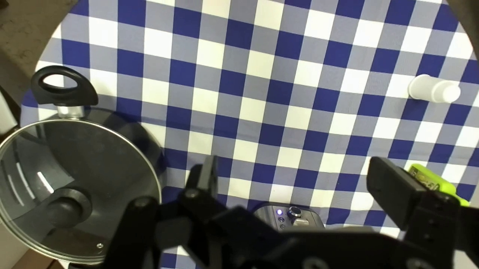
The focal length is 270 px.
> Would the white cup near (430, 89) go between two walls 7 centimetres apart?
Yes.
